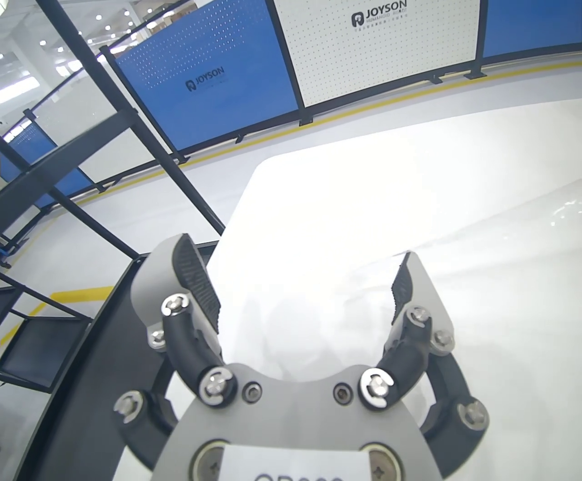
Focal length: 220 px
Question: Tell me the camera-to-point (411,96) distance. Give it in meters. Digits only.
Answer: 1.76

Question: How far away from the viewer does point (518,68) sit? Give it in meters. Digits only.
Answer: 1.57

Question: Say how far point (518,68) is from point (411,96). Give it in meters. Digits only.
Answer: 0.95

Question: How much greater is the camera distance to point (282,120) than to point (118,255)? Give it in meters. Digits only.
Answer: 0.66

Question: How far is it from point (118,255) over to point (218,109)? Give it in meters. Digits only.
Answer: 1.53

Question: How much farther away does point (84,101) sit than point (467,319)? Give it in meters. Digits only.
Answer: 1.67

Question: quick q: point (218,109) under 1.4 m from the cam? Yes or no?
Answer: no

